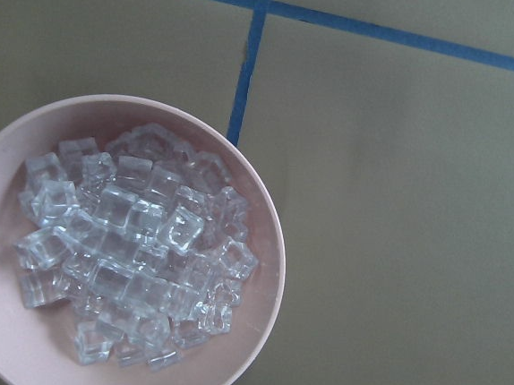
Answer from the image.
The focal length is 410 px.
Prompt: Jaw opening for the ice at (91,346)?
Response: ~2.5 cm

